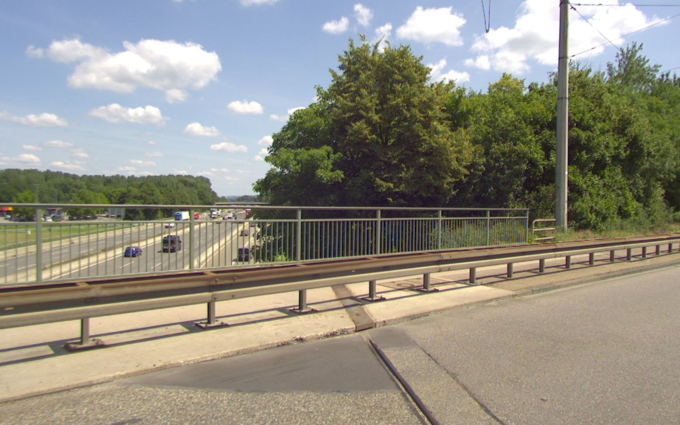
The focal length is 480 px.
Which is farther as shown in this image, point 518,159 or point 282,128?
point 518,159

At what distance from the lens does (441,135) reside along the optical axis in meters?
16.7

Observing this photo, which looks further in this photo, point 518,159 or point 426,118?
point 518,159

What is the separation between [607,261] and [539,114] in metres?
12.1

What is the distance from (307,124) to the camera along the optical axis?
1765 cm

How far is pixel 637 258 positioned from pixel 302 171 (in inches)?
440

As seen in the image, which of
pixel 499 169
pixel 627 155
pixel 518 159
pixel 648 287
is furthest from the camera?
pixel 627 155

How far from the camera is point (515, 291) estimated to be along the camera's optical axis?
28.1 ft

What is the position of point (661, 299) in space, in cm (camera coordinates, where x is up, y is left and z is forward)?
(-141, -541, 798)

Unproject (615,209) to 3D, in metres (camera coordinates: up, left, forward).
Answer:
(0.14, -13.41, 23.04)

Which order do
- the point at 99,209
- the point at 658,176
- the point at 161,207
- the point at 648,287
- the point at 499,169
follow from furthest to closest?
1. the point at 658,176
2. the point at 499,169
3. the point at 648,287
4. the point at 161,207
5. the point at 99,209

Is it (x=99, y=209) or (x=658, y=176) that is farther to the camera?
(x=658, y=176)

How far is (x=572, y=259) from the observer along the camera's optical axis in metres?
11.6

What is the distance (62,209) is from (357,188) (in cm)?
1300

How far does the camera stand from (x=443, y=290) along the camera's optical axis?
8.36 meters

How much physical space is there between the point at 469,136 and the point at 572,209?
18.7 ft

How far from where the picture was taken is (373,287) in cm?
843

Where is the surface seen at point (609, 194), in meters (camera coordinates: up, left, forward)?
(0.84, -12.89, 22.66)

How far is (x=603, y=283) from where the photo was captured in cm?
1001

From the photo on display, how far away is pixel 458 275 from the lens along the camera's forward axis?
985 centimetres

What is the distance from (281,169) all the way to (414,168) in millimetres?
4870

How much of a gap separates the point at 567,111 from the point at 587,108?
25.5ft

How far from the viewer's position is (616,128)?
25.7 meters
